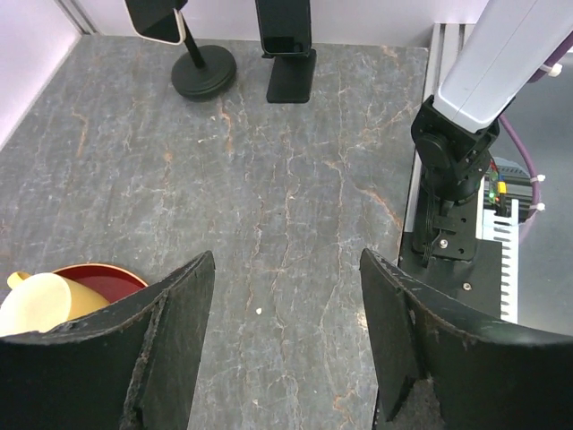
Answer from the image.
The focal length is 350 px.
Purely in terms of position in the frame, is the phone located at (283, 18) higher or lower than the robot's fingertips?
higher
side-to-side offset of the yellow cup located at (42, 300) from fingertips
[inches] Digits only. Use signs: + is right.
-10.1
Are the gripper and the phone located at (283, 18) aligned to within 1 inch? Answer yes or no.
no
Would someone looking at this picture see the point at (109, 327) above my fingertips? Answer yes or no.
no
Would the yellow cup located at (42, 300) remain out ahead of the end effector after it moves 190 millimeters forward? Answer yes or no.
no
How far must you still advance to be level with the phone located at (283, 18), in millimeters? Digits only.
443
